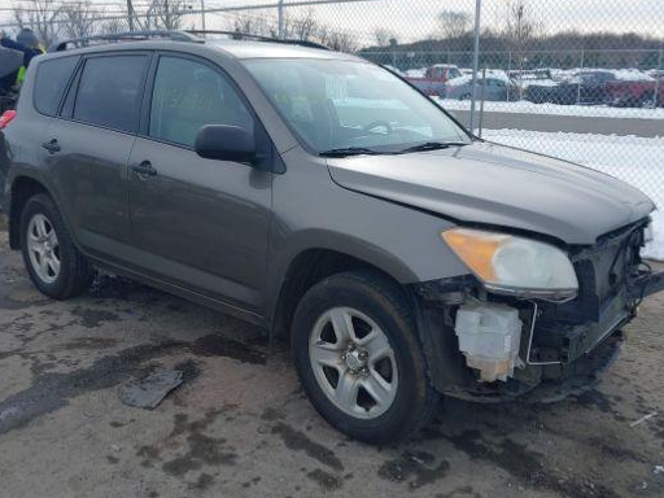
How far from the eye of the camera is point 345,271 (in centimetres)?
310

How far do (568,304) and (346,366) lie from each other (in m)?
1.02

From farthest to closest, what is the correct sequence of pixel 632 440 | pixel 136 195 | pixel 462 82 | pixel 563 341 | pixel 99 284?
pixel 462 82 > pixel 99 284 > pixel 136 195 > pixel 632 440 > pixel 563 341

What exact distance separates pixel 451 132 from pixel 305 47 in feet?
3.67

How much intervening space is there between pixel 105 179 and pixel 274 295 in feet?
5.03

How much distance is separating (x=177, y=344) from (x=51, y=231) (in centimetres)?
146

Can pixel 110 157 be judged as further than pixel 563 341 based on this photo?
Yes

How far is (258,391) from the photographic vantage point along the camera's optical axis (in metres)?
3.57

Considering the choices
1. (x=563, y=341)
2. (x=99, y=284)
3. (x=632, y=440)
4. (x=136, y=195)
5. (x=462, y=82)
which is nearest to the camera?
(x=563, y=341)

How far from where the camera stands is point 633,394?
11.9ft

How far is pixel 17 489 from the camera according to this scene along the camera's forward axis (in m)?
2.72

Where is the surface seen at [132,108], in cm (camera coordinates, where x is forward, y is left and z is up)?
(403, 122, 86)

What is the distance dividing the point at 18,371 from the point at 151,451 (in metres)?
1.24

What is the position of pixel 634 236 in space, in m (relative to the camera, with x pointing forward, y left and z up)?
(3.32, -1.52, 0.06)

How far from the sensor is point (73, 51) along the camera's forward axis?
15.4 ft

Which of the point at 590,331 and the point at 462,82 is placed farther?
the point at 462,82

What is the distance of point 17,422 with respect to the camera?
10.6 feet

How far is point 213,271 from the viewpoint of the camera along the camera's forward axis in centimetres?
358

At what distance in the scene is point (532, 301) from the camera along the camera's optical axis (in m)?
2.65

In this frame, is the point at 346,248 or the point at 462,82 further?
the point at 462,82

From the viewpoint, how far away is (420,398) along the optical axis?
9.18 ft

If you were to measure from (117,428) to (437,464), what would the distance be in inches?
59.9

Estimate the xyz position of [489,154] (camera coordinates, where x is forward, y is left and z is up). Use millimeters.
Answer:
(3687, -881, 526)
